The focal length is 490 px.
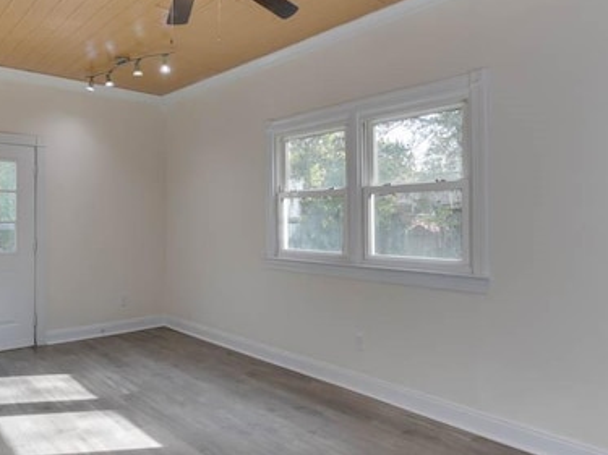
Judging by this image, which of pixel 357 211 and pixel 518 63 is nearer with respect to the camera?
pixel 518 63

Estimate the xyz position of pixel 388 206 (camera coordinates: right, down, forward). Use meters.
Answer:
(0.60, -0.16, 3.55)

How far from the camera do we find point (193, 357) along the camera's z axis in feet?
15.0

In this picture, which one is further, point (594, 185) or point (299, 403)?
point (299, 403)

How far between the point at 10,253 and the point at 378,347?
3.66 metres

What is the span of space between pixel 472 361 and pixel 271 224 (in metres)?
2.07

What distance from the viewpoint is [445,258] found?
10.6 feet

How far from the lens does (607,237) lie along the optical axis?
256 cm

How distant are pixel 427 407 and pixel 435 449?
44cm

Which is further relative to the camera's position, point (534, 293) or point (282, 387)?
point (282, 387)

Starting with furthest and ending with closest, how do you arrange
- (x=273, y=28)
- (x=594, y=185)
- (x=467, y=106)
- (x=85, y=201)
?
(x=85, y=201) > (x=273, y=28) > (x=467, y=106) > (x=594, y=185)

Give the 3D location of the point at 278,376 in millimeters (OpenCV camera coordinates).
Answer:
(-225, 1222, 4065)

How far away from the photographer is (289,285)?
4.26m

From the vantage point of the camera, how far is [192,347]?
4.88m

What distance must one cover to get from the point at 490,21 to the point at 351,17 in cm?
103

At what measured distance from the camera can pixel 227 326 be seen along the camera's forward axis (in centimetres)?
492

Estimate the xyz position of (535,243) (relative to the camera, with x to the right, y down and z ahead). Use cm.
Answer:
(128, 8, 280)

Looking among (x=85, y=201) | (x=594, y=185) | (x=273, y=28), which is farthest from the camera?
(x=85, y=201)

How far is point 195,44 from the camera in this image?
3996 millimetres

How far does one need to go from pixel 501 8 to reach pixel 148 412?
11.2 feet

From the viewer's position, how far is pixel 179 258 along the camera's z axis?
5.61 metres

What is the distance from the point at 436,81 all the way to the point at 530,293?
1419 mm

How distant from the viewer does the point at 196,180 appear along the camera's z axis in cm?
532
